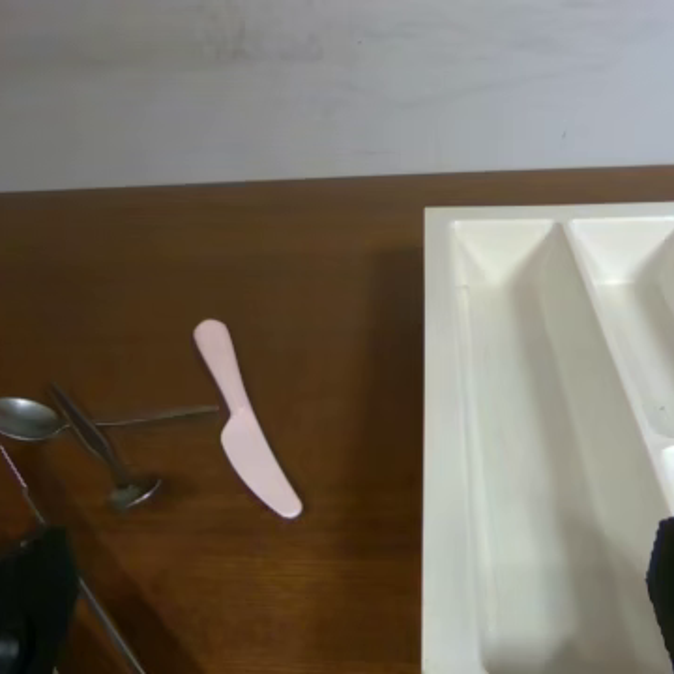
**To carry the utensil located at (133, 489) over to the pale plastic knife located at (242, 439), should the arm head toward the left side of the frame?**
no

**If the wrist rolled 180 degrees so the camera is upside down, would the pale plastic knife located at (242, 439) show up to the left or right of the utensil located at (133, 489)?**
left

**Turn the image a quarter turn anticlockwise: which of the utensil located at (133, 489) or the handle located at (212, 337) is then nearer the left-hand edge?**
the handle

